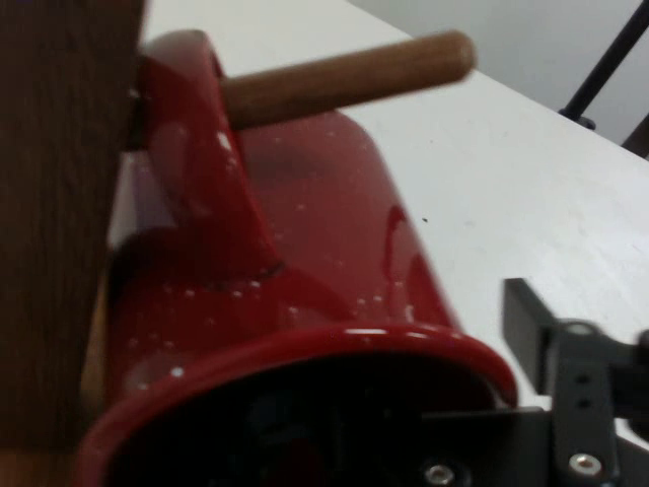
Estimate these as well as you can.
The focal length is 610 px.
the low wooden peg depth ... 0.110 m
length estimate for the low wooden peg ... 0.046 m
